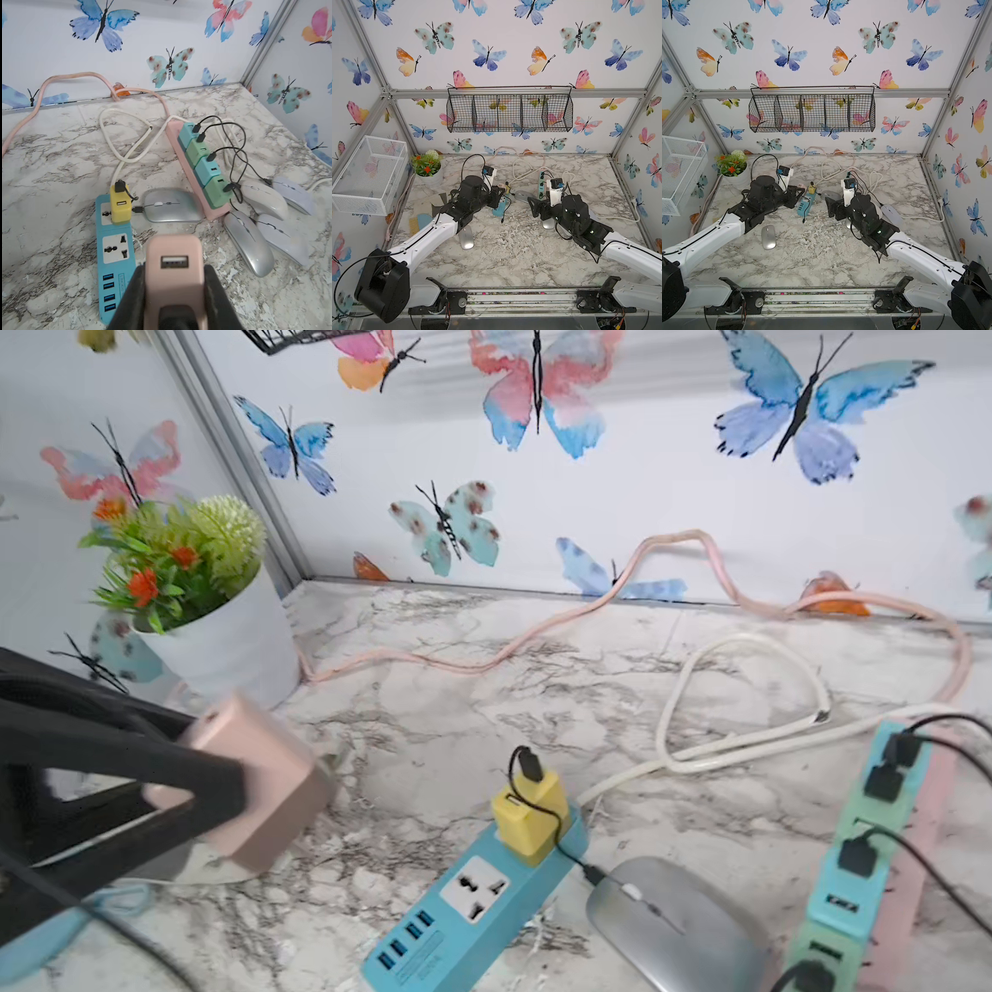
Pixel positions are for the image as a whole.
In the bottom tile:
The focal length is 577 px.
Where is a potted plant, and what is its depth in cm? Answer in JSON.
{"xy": [208, 608], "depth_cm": 51.6}
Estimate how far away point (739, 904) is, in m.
0.337
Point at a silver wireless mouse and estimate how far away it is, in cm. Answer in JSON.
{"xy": [674, 937], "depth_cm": 32.6}
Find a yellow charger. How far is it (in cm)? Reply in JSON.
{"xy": [530, 815], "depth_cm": 32.8}
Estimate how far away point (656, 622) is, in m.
0.535
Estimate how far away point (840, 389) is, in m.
0.410
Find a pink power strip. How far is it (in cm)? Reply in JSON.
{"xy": [924, 837], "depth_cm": 33.6}
